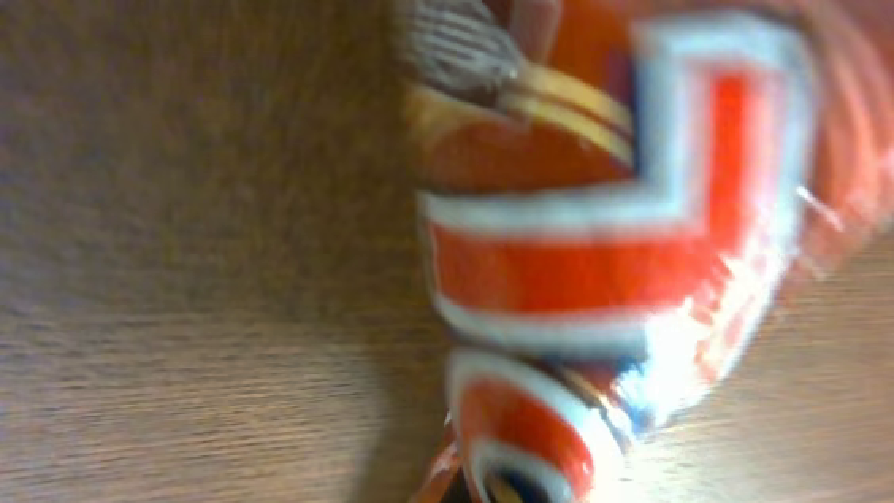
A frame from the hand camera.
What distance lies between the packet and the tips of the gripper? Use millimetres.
68 mm
